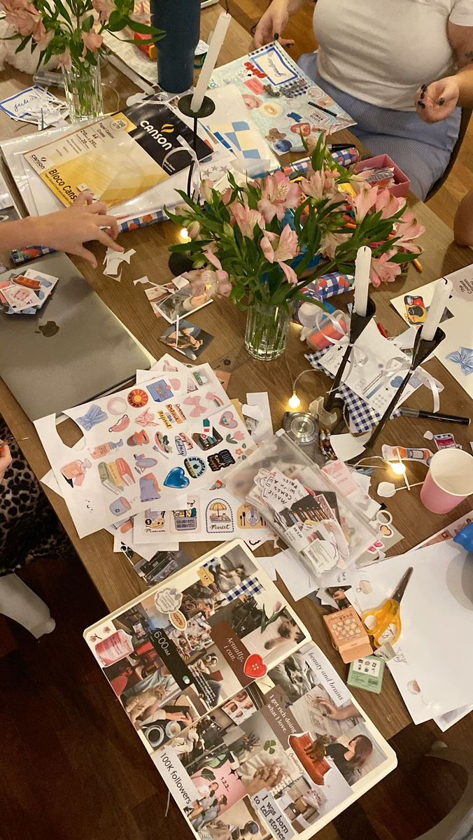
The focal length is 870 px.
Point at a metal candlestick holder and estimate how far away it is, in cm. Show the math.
Pixel: (185, 108)
Endpoints: (176, 276), (192, 93)
Size in the image = √((192 − 176)² + (276 − 93)²) = 184 px
Actual size ≈ 34.6 cm
Depth = focal length × actual size ÷ size in the image = 870 × 34.6 ÷ 184 = 163.6 cm
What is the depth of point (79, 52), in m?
1.669
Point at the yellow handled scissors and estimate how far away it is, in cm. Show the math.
Pixel: (387, 614)
Endpoints: (375, 645), (411, 566)
Size in the image = √((411 − 375)² + (645 − 566)²) = 87 px
Actual size ≈ 13.6 cm
Depth = focal length × actual size ÷ size in the image = 870 × 13.6 ÷ 87 = 136.0 cm
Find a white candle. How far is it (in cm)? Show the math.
Pixel: (210, 60)
Endpoints: (193, 110), (227, 12)
Size in the image = √((227 − 193)² + (110 − 12)²) = 104 px
Actual size ≈ 17.5 cm
Depth = focal length × actual size ÷ size in the image = 870 × 17.5 ÷ 104 = 146.4 cm
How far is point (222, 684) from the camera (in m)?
1.307
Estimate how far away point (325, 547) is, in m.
1.387
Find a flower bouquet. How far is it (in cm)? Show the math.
Pixel: (292, 239)
Endpoints: (188, 274), (407, 211)
Size in the image = √((407 − 188)² + (274 − 211)²) = 228 px
Actual size ≈ 35.7 cm
Depth = focal length × actual size ÷ size in the image = 870 × 35.7 ÷ 228 = 136.2 cm
